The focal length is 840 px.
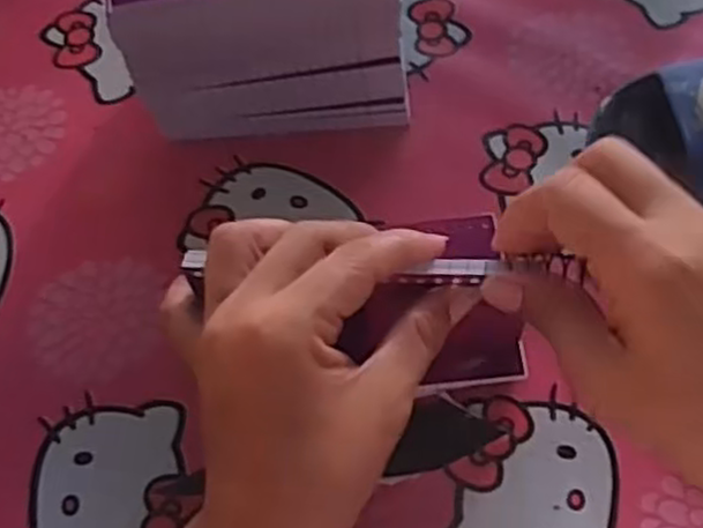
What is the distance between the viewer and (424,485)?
1.210 feet

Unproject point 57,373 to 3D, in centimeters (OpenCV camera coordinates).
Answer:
(-14.0, 5.1, 40.5)

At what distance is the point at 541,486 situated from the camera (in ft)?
1.205

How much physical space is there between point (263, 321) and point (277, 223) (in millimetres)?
54

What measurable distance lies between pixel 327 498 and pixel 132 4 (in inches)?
8.65

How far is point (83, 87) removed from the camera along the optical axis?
47.3cm

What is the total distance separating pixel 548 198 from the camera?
0.870 ft

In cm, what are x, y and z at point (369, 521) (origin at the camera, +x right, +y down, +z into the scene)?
(0.8, 10.8, 36.3)

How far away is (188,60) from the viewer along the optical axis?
0.387 meters

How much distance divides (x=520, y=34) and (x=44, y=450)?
331 mm

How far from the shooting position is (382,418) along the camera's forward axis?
0.275m

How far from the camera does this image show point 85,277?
0.428 m

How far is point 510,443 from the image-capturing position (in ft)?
1.230

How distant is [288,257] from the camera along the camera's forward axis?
289 millimetres

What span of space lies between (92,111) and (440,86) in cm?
19.5

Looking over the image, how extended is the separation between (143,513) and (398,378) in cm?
15.4

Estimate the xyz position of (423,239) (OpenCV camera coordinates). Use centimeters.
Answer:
(2.6, -0.9, 30.1)
